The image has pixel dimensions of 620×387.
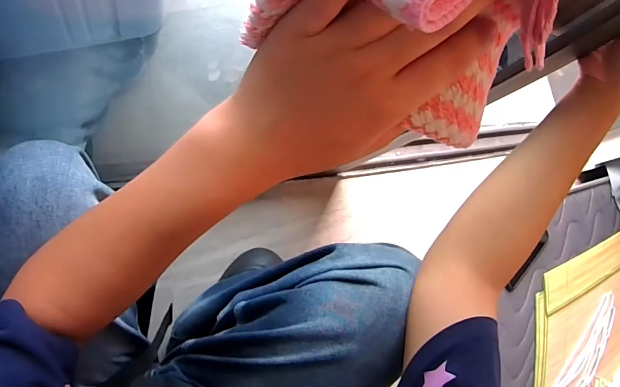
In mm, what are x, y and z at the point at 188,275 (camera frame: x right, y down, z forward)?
(-207, 146, 691)

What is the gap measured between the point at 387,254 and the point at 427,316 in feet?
0.293

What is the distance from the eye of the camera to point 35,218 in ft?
0.794

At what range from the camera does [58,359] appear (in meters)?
0.192

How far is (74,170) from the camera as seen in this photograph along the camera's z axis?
0.272m

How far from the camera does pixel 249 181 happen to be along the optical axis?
20.2 cm

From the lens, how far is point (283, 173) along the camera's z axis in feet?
0.669

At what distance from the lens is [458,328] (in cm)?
28.2

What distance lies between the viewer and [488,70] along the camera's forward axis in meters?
0.191

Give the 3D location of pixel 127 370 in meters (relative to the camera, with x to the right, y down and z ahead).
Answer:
(-0.187, 0.198, 0.391)

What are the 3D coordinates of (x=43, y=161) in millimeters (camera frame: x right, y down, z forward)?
(-193, -21, 258)

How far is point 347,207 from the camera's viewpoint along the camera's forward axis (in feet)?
2.635

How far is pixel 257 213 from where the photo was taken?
29.20 inches
